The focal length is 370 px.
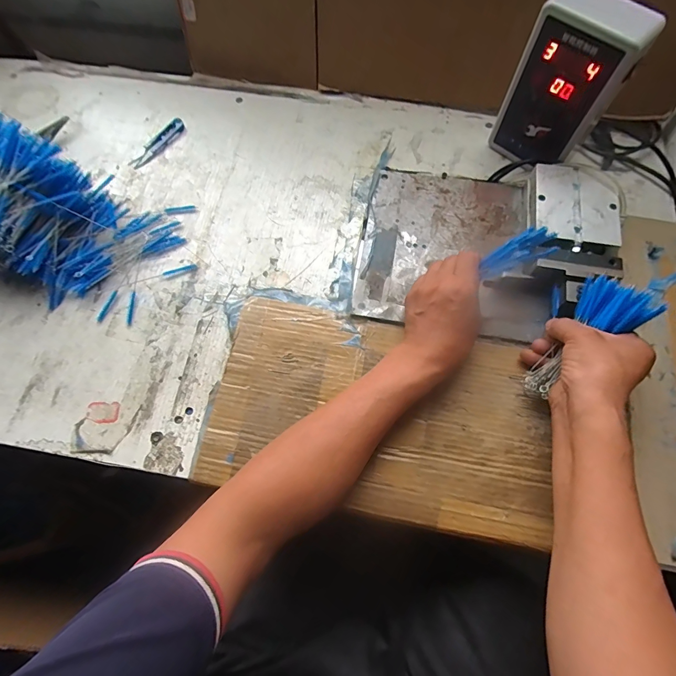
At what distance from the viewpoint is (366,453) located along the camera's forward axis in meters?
0.36

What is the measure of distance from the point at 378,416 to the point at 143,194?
0.46 meters

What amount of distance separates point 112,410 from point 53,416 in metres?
0.07

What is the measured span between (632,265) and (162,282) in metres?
0.59

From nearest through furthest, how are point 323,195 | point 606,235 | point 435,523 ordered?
point 435,523 → point 606,235 → point 323,195

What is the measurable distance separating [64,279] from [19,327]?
79mm

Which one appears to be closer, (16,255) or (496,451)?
(496,451)

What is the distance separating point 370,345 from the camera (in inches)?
17.47

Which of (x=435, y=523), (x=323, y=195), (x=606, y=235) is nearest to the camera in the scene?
(x=435, y=523)

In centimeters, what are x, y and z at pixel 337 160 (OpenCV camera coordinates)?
(-0.1, -26.3, 55.2)

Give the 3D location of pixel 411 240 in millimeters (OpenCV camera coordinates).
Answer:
(95, -128, 486)

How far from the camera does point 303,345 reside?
0.45 m

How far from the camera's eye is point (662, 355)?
429 millimetres

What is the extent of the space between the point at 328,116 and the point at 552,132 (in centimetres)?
31.8

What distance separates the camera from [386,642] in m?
0.41

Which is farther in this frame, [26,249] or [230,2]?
[230,2]

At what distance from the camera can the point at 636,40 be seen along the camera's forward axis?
0.36 metres

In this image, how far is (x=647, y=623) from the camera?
242mm

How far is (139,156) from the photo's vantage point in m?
0.56

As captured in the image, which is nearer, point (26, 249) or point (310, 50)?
point (26, 249)

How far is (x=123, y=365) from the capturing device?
1.465ft

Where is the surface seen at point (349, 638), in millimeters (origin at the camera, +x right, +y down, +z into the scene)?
(13, 336, 416)

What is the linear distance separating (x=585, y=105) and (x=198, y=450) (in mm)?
582
